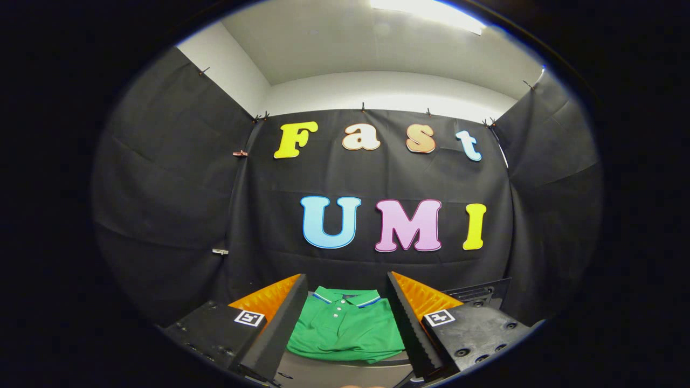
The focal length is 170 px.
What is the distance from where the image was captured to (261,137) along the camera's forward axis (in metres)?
1.09

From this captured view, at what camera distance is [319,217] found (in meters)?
0.89

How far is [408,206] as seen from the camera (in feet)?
2.86

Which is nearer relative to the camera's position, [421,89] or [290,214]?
[290,214]

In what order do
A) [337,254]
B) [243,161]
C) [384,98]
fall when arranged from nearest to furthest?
[337,254], [243,161], [384,98]

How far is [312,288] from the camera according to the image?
78.3 cm

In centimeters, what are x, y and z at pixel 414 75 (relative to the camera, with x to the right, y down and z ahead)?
(73.3, -158.8, 138.5)

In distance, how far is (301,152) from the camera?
101.4 centimetres

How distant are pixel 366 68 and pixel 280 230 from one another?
6.885ft

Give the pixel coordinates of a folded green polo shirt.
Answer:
[345, 329]

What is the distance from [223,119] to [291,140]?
1.765 ft

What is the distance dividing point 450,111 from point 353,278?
5.397ft

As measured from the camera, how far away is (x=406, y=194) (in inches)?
35.04

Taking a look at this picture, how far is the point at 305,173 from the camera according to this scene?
969 millimetres

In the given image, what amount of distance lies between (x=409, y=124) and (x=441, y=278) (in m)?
1.10

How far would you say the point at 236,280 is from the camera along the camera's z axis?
0.75 m

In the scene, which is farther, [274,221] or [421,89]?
[421,89]

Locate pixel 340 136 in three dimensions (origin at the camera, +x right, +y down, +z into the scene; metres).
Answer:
(-0.057, -0.432, 1.024)
